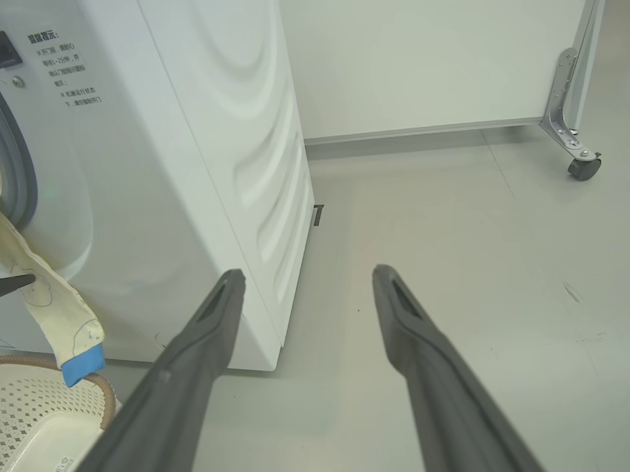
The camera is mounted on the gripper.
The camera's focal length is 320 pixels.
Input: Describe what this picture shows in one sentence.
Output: A gripper points towards a grey floor beside a white washing machine, with a cream cloth hanging at its front above a basket and a white panel on a wheeled stand behind.
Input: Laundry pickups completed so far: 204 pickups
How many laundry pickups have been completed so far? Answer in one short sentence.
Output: So far, 204 pickups have been completed.
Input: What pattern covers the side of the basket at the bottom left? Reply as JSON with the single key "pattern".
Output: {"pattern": "small holes"}
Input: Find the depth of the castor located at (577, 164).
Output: 67 centimeters
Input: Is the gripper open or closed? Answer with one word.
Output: Open
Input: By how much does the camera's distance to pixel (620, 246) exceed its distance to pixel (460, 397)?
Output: 49 centimeters
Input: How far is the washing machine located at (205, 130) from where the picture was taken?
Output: 29 centimeters
